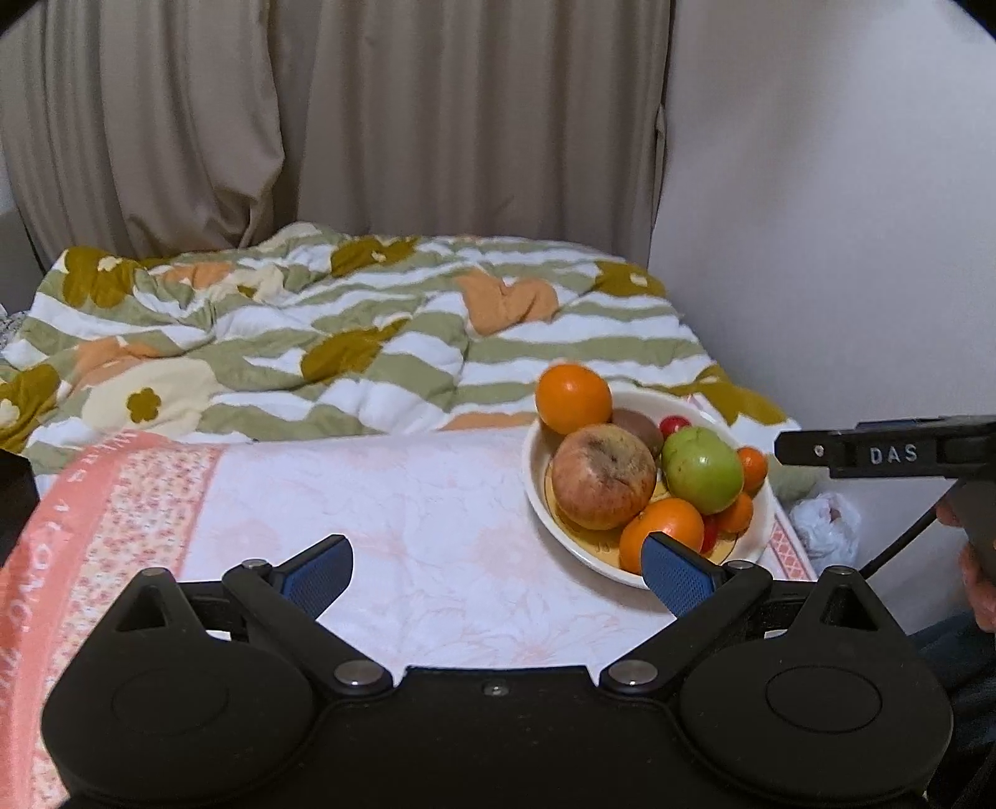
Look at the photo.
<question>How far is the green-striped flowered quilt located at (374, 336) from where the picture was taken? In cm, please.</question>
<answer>80.9 centimeters</answer>
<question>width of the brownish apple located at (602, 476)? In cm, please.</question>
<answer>7.2 centimeters</answer>
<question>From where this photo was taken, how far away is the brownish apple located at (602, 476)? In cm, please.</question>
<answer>28.3 centimeters</answer>
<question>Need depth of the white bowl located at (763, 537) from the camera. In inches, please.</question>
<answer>11.4 inches</answer>
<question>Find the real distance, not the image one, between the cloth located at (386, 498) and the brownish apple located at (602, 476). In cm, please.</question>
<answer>16.0 centimeters</answer>
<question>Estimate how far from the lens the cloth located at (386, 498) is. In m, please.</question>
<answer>0.340 meters</answer>
